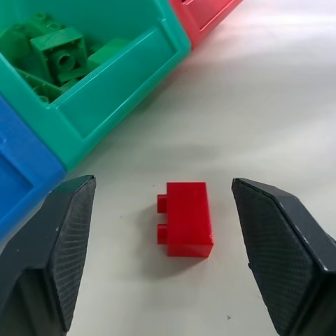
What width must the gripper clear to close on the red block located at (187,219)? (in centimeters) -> roughly 2 centimeters
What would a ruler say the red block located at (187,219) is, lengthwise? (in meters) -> Around 0.03 meters, longest side.
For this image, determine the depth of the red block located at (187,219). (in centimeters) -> Depth: 12 centimeters.
